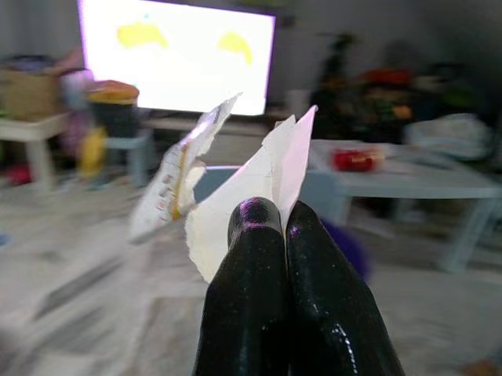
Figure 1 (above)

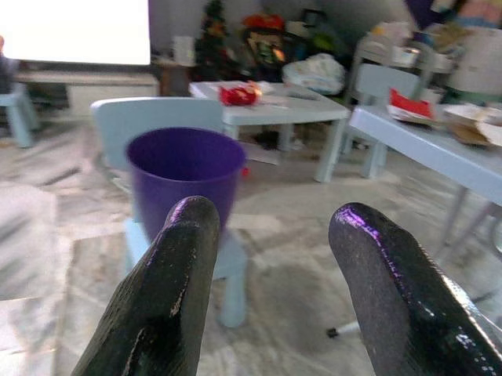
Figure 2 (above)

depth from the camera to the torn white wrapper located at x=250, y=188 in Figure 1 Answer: Its depth is about 13.9 cm.
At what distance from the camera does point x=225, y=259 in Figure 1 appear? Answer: That's 6.8 cm.
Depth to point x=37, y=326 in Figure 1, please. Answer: Roughly 100.5 cm.
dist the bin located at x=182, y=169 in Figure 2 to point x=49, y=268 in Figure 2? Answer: Estimated: 65.1 cm.
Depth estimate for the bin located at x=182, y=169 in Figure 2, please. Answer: About 89.0 cm from the camera.
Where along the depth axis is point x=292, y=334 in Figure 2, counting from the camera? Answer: Roughly 101.8 cm from the viewpoint.
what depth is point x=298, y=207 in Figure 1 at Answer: 9.6 cm or so.
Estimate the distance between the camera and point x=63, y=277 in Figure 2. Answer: Maybe 108.3 cm.
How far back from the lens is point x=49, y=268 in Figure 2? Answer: About 110.4 cm from the camera.
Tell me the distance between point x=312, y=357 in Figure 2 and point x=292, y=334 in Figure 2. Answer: Best guess: 9.1 cm.
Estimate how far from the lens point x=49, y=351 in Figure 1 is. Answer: It's roughly 94.1 cm from the lens.
